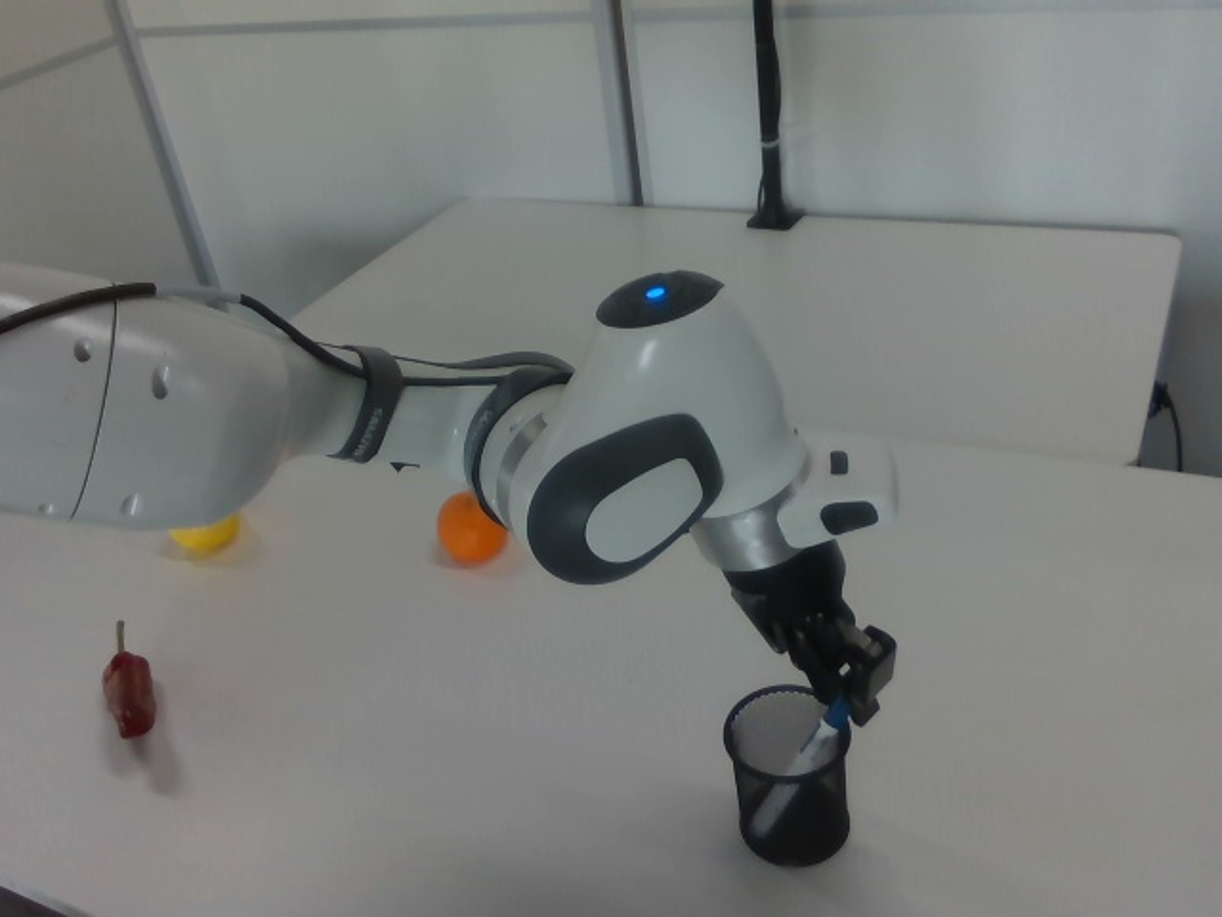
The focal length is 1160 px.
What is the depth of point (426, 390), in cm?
67.0
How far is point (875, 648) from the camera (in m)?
0.720
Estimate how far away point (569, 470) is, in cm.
60.0
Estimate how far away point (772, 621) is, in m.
0.728
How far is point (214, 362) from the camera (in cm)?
49.9
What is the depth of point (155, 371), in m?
0.481
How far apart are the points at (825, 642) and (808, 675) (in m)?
0.078
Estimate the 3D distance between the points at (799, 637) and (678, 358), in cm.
23.8
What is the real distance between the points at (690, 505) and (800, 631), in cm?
17.2
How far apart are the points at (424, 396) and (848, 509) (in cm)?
25.3
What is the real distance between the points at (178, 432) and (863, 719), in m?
0.509
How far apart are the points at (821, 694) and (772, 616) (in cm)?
13.7
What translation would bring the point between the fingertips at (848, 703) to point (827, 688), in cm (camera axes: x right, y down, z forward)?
-1.3, -0.9, 1.0
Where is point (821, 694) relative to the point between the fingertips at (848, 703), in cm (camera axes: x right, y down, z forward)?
-1.8, -0.5, 0.8
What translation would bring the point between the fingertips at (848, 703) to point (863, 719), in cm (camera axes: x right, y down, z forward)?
0.5, 0.5, -2.4
